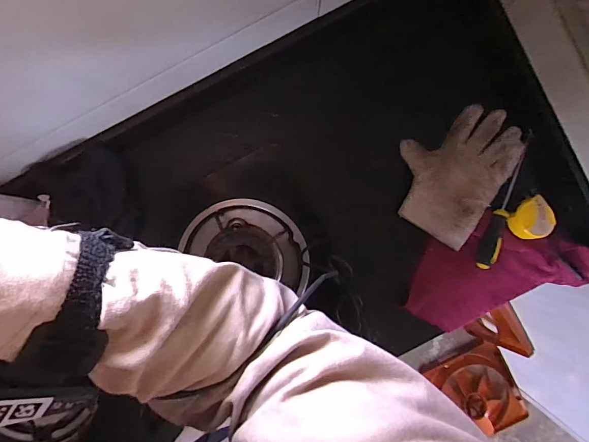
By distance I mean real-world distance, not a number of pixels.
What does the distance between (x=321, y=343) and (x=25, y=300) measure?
169mm

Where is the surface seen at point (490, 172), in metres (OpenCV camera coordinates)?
(0.339, -0.083, 0.638)

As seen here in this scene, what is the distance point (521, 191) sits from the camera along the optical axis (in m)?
0.638

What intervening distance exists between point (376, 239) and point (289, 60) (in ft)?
1.153

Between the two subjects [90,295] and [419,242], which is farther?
[419,242]

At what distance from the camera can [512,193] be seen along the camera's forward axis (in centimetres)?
64.1

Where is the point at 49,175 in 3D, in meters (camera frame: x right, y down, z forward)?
(-0.387, -0.071, 0.583)

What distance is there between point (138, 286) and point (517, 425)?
5.952 feet

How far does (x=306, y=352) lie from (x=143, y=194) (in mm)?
486

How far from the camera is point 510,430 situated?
5.075 feet

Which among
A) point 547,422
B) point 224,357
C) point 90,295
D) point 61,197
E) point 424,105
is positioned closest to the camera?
point 90,295

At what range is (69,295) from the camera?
0.186m

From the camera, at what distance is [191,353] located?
233 mm

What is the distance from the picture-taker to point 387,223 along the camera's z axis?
674 mm

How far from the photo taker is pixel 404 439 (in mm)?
204

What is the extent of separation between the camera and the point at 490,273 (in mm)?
658

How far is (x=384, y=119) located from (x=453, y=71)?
0.453 feet

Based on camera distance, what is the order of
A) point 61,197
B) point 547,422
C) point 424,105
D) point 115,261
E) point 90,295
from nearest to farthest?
point 90,295 → point 115,261 → point 61,197 → point 424,105 → point 547,422

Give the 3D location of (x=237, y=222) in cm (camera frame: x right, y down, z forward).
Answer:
(-10.1, 0.3, 65.6)

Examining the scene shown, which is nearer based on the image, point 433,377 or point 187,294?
point 187,294

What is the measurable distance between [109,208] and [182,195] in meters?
0.120

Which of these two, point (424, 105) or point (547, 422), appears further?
point (547, 422)

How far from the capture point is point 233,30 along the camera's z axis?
537 millimetres
